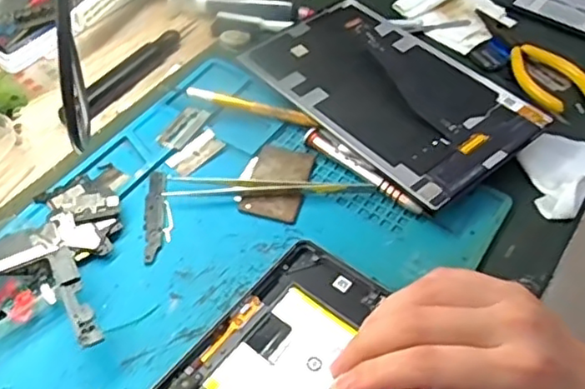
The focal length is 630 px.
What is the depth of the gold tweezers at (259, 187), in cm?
40.9
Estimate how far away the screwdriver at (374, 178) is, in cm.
41.0
